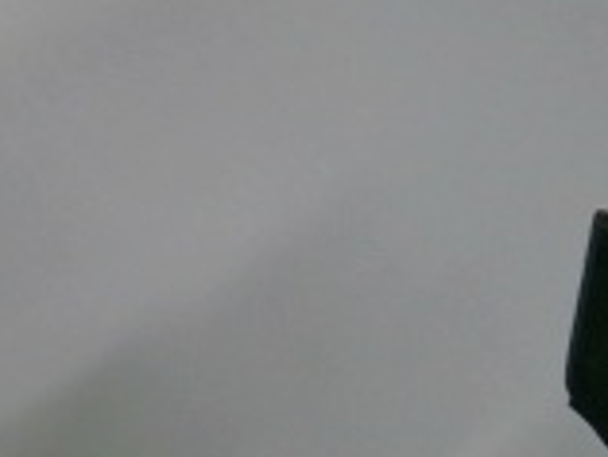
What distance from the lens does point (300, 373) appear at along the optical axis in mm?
152

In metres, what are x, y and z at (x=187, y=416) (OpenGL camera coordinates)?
(-0.020, -0.032, -0.144)

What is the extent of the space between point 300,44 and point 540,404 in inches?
3.54

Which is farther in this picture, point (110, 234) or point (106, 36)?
point (106, 36)

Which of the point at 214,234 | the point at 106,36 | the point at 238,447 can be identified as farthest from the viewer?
the point at 106,36

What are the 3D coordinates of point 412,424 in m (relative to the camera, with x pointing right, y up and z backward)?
(0.018, -0.033, -0.152)

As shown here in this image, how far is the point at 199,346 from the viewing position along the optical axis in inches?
5.94

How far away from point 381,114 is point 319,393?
0.07 meters

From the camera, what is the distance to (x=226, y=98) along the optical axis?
181 millimetres

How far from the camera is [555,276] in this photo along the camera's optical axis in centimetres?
17.4

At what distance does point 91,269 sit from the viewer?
6.06 inches

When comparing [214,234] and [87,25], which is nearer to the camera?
[214,234]

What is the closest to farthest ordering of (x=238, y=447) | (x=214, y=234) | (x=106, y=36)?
(x=238, y=447), (x=214, y=234), (x=106, y=36)

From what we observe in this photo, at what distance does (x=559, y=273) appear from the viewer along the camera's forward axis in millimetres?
175

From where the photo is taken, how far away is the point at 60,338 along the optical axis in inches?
5.73

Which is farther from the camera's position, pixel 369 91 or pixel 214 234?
pixel 369 91

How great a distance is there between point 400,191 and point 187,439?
0.07m

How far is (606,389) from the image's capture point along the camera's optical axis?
102 millimetres

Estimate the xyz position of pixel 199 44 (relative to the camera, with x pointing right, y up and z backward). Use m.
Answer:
(-0.024, 0.041, -0.188)

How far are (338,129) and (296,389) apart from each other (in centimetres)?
5.9

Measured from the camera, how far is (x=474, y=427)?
15.4cm

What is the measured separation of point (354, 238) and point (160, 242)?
0.04 metres
